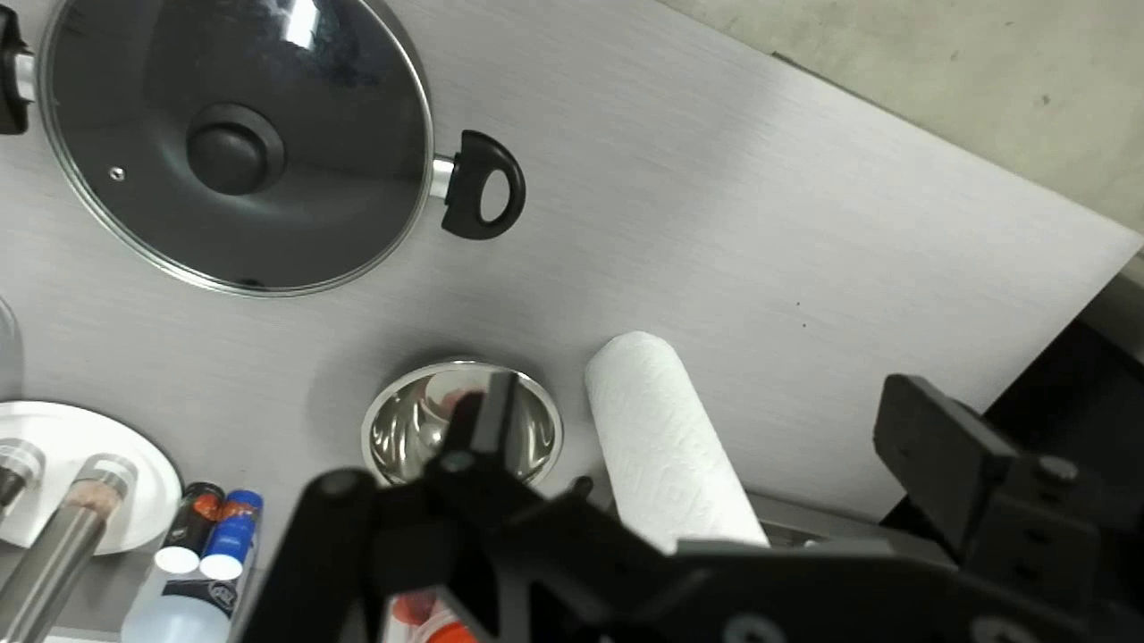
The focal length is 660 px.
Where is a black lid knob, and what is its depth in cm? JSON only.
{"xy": [229, 160], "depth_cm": 43.8}
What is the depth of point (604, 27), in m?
0.460
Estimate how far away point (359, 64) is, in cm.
43.3
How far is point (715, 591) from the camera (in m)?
0.079
